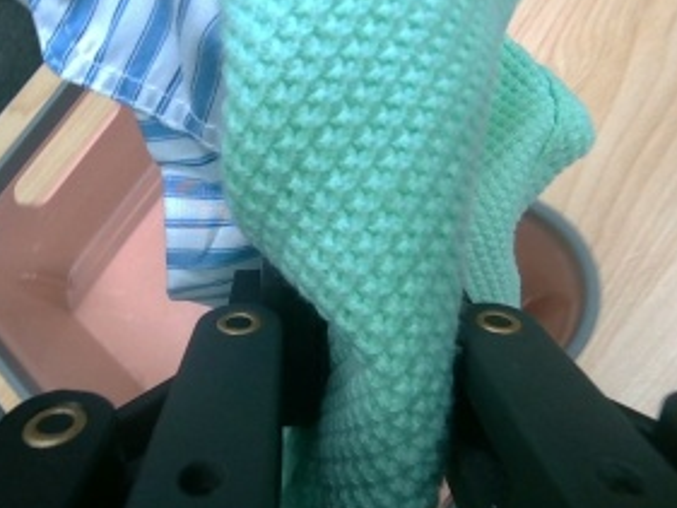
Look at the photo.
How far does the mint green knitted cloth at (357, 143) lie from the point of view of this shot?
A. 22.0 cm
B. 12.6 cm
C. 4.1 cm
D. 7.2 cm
D
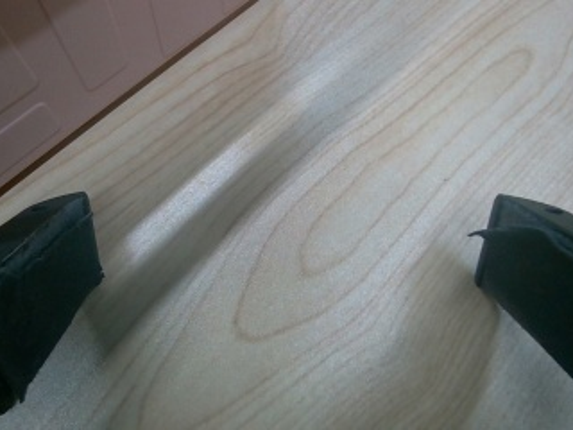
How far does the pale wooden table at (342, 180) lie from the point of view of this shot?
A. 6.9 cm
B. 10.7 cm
B
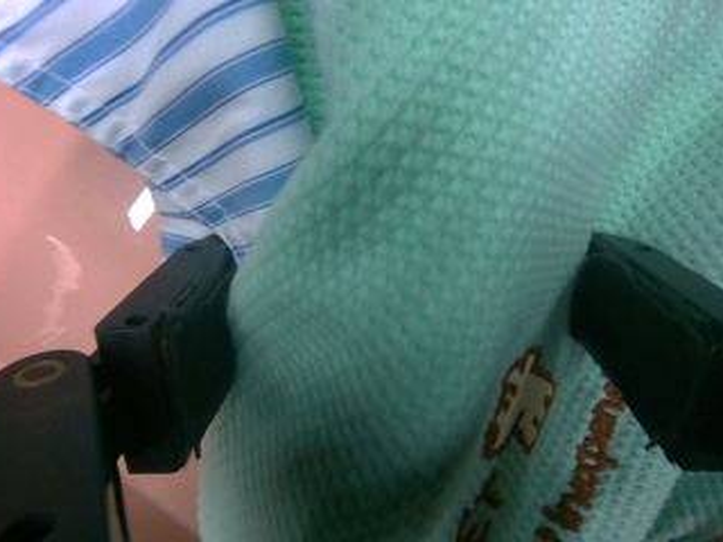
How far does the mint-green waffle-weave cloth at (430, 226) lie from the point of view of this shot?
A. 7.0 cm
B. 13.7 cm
A
